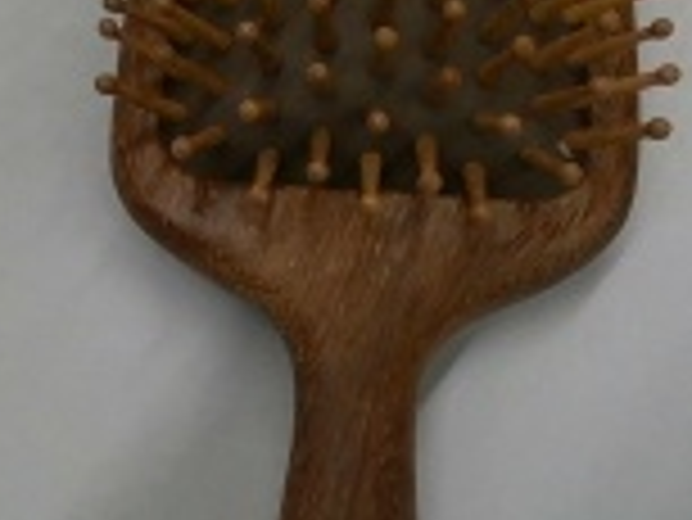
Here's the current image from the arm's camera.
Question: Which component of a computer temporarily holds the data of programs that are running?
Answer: Random-access memory (RAM)

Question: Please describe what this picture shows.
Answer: The picture shows a close view of part of a brown wooden paddle hairbrush with wooden bristles, lying on a plain, pale surface.

Question: How far off is the hairbrush at pixel (382, 29) from whoever took this picture?
Answer: roughly 13.3 cm

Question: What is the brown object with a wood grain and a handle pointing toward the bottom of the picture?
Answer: A wooden hairbrush

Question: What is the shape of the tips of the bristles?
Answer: The tips of the bristles are small and rounded, like little balls.

